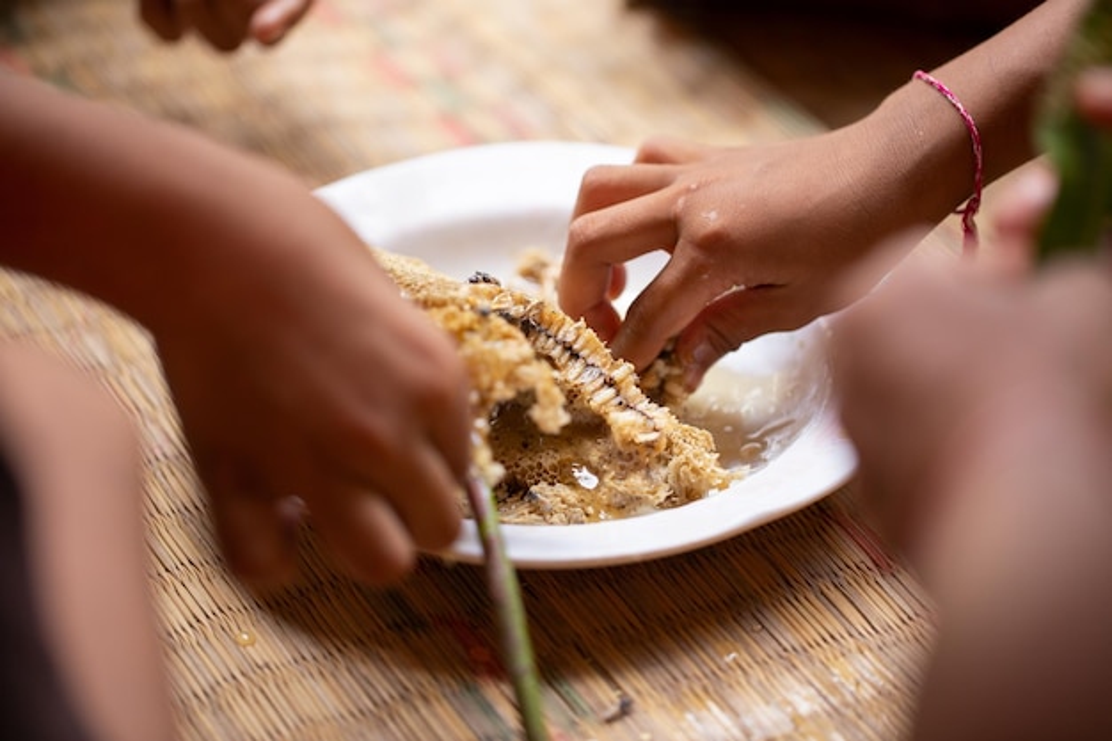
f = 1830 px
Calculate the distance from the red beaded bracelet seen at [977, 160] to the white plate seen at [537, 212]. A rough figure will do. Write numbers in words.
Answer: Nineteen centimetres.
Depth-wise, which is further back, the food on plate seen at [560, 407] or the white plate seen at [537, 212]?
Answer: The white plate.
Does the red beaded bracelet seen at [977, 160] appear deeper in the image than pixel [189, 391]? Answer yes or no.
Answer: Yes.
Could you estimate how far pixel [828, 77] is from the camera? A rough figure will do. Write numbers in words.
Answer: Ninety-three centimetres.
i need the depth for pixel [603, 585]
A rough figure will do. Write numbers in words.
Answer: Sixty-one centimetres.
